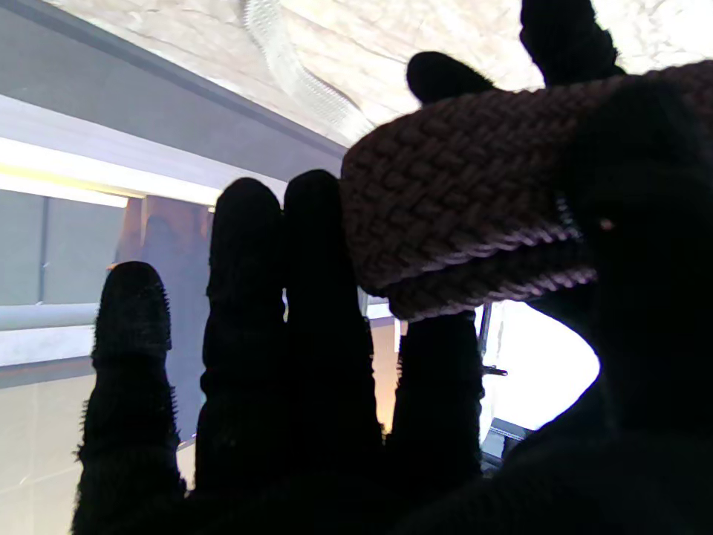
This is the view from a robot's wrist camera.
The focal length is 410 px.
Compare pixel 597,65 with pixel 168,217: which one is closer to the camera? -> Pixel 597,65.
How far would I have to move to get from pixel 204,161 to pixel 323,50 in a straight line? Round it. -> ~0.18 meters.
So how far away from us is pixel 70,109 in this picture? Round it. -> ~0.31 meters.
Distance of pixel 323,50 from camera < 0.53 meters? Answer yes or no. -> Yes.
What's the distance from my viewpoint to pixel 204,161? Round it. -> ~0.43 meters.
